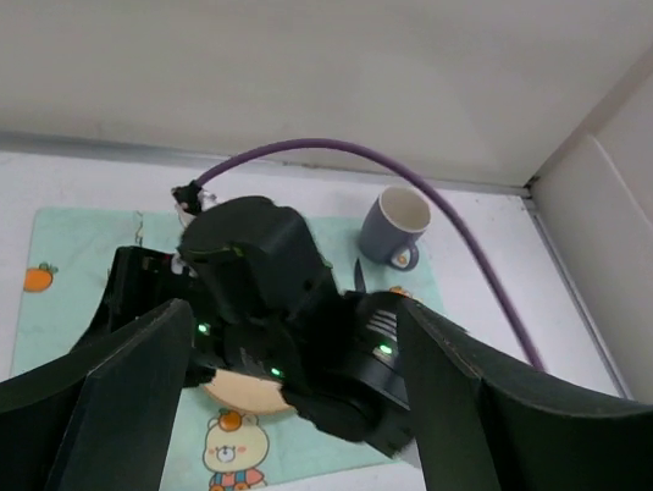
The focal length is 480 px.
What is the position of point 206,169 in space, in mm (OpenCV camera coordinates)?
(-182, -115, 721)

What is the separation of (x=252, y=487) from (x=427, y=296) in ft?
1.220

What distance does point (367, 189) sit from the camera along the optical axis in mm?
815

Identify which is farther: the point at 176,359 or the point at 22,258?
the point at 22,258

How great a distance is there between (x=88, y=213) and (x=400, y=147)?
0.507m

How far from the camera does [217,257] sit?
0.769ft

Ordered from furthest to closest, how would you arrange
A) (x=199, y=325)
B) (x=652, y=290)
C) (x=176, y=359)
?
(x=652, y=290), (x=199, y=325), (x=176, y=359)

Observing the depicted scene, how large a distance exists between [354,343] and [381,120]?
58.0 centimetres

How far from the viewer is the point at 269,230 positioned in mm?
235

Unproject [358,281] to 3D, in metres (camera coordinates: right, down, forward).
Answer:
(0.045, 0.052, 0.693)

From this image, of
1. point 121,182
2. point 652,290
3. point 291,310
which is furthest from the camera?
point 652,290

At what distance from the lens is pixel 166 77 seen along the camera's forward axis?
62.6 cm

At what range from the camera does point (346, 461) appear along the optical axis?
0.542 meters

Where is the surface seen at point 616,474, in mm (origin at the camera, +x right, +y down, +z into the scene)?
(30, 24, 49)

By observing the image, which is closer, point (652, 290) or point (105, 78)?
point (105, 78)

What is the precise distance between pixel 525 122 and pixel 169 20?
0.606m

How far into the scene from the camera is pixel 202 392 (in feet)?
1.736

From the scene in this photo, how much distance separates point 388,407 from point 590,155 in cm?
82.4

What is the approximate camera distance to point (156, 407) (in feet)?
0.379

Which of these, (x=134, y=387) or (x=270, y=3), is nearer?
(x=134, y=387)

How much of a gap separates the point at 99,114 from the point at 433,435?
0.676 metres

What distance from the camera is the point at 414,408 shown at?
0.127m

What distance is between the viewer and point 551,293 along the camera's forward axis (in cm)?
82.3
